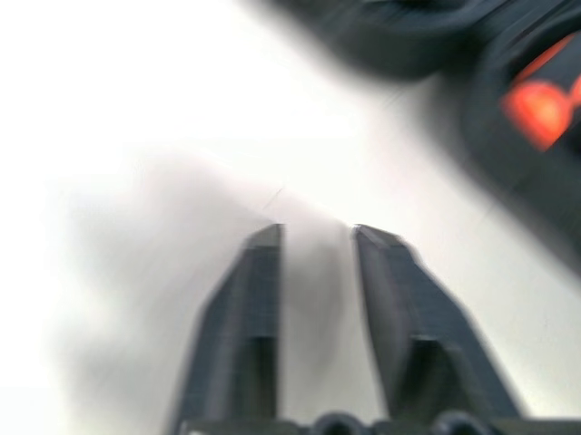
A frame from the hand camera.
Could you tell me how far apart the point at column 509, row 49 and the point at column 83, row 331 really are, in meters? That's roughly 0.151 m.
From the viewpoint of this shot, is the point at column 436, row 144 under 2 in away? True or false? False.
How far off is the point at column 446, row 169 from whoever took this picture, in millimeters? Its depth is about 123 mm.
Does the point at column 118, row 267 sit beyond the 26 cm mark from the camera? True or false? False.
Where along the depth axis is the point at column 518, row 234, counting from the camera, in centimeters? Its depth is about 11.8 cm.
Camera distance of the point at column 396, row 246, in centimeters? Looks like 8.8 cm.
